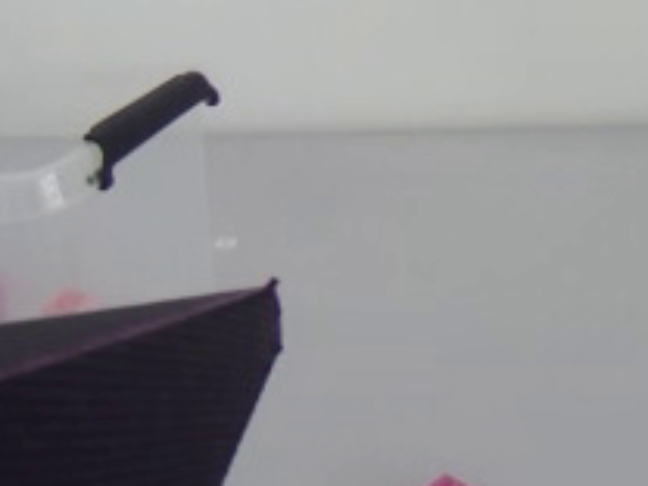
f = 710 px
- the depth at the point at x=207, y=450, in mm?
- 87 mm or so.
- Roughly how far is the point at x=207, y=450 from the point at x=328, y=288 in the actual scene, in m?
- Best guess: 0.432 m.
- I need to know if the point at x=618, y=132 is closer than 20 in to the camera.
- No
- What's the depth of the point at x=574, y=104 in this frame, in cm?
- About 75.1 cm from the camera.
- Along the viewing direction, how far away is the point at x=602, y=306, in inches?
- Depth: 17.5 in.
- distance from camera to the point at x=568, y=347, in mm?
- The point at x=568, y=347 sits about 412 mm away.
